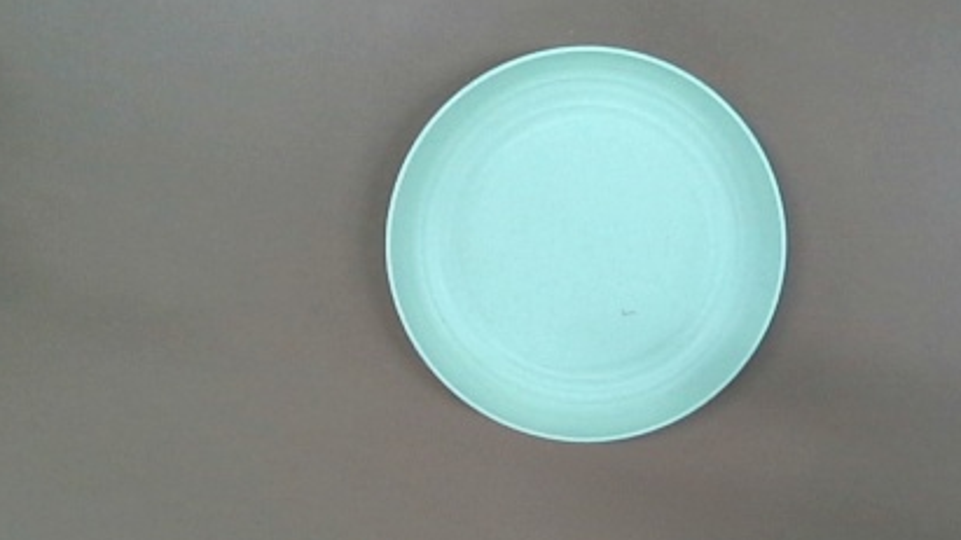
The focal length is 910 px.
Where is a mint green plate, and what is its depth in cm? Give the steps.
Position in the image: (585, 230)
Edges: (389, 244), (784, 244)
Size in the image = 784 - 389 = 395 px
True size ≈ 22.3 cm
Depth = focal length · true size / size in the image = 910 · 22.3 / 395 = 51.4 cm
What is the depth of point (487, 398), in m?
0.537
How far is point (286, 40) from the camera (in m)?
0.510
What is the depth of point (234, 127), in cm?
52.1
